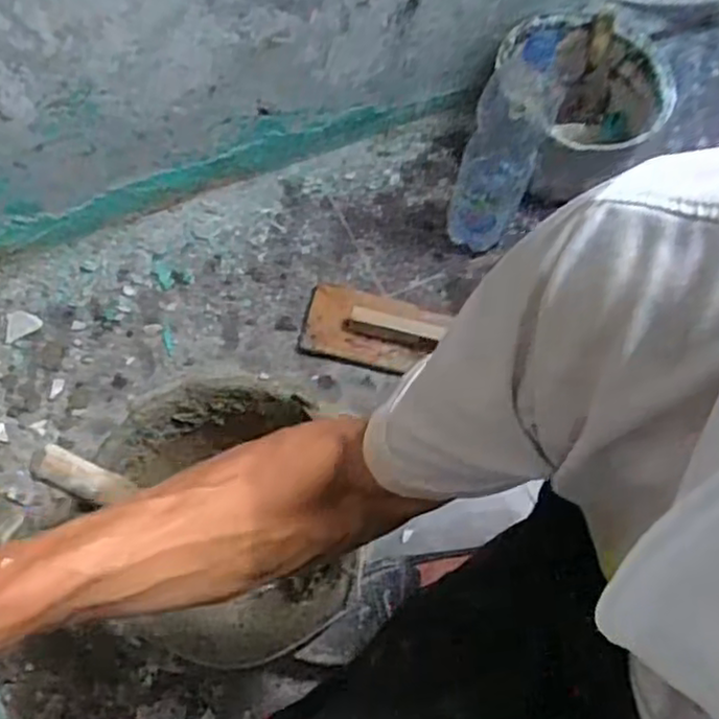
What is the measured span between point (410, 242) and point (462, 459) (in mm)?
689

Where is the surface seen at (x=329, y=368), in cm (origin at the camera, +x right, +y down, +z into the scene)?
(-3.8, 1.1, 95.7)

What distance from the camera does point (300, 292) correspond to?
1006 millimetres

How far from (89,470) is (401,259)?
52.5cm

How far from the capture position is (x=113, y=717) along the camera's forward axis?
77.4cm

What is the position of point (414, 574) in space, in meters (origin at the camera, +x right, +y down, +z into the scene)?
(0.059, 0.231, 0.810)

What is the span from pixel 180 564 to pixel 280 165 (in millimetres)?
747

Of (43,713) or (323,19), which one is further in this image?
(323,19)

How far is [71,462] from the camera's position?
0.649m

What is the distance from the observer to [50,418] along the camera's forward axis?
2.977 feet

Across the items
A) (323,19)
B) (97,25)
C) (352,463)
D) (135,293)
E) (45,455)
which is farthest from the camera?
(135,293)

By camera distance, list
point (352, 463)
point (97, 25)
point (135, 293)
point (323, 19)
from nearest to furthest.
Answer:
point (352, 463), point (97, 25), point (323, 19), point (135, 293)

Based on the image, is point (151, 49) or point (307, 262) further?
point (307, 262)

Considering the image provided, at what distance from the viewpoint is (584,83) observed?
1069 millimetres

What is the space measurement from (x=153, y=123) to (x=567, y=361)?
734 mm

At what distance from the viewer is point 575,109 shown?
1.089 m

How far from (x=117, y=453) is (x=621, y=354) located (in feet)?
1.885

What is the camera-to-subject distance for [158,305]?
98.2 cm

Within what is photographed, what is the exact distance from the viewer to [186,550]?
0.418 meters

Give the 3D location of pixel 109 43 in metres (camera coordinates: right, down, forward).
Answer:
(-0.257, -0.325, 0.772)

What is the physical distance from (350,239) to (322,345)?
16.8cm

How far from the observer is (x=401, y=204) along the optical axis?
1061 millimetres

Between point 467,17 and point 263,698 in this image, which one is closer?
point 263,698
